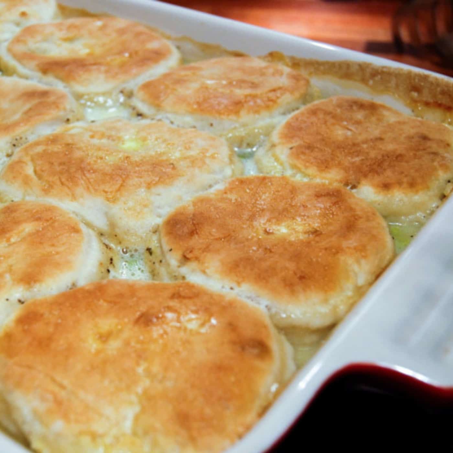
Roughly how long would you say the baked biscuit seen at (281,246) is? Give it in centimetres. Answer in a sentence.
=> It's about 7.3 centimetres long.
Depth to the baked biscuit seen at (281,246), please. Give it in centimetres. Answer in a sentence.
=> It's 27.2 centimetres away.
